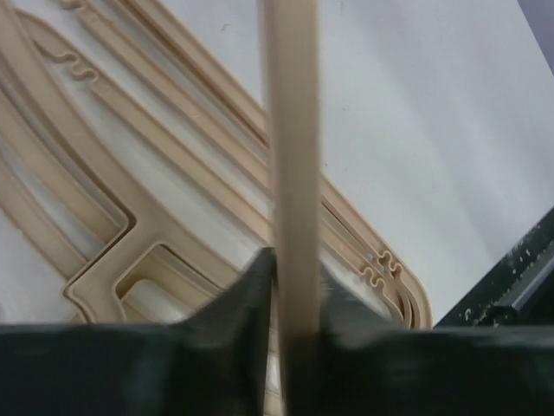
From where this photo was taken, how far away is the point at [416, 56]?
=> It's about 0.405 metres away.
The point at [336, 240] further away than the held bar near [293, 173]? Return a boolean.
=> true
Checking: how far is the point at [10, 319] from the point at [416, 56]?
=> I'd say 0.422 metres.
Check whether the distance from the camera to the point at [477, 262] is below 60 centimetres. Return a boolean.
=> true
